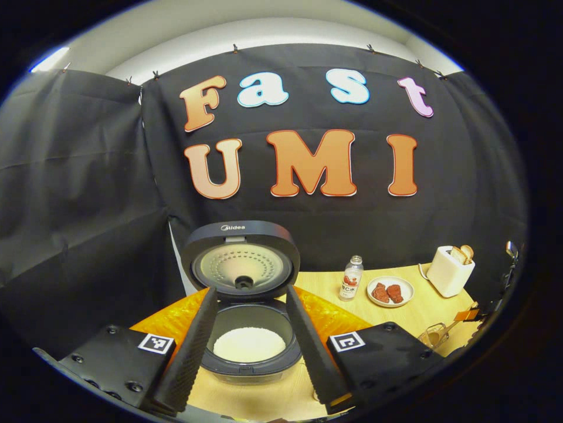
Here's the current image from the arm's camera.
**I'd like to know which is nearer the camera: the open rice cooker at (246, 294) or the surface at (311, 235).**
the open rice cooker at (246, 294)

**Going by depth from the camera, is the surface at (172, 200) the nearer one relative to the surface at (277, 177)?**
no

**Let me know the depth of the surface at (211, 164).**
35.2 in

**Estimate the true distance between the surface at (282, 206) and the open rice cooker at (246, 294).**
20.6 in

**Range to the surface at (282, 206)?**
33.9 in

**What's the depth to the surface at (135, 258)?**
27.8 in

